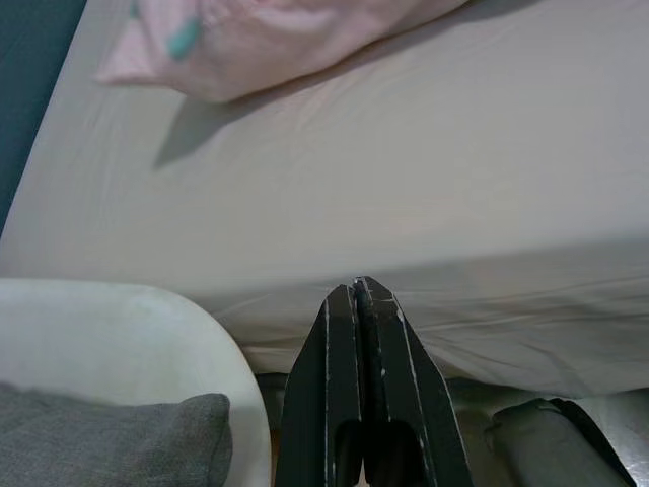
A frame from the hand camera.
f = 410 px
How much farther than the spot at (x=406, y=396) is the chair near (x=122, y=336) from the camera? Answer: Roughly 9.1 inches
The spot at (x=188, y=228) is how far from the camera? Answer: Roughly 13.1 inches
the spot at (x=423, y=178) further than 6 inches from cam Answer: Yes
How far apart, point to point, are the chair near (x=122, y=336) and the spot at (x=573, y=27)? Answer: Roughly 14.7 inches
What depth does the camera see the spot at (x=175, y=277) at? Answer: Roughly 12.4 inches
